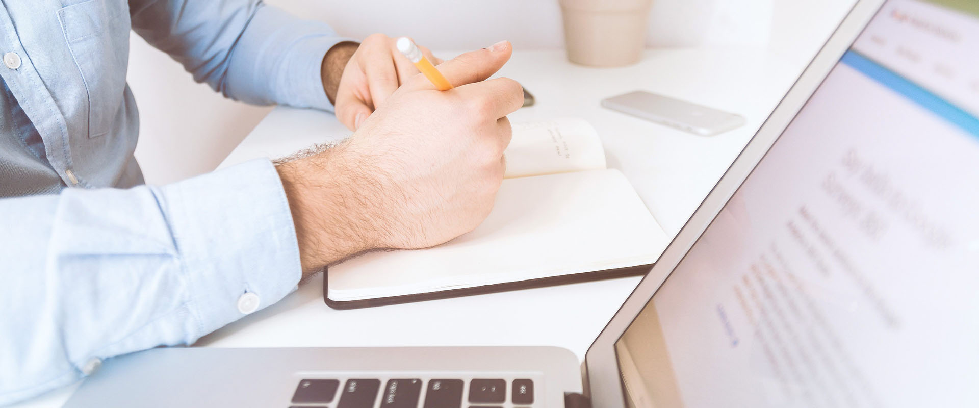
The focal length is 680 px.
How far does the camera sit from the open notebook? Tell me briefly.
Answer: Roughly 15 inches.
How far is the open notebook at (x=523, y=231) from the white smartphone at (x=674, y=112)? Answer in a sentence.
Answer: The distance is about 10 inches.
I want to know how far the white smartphone is from the camera. Answer in a sentence.
Answer: I'd estimate 22 inches.
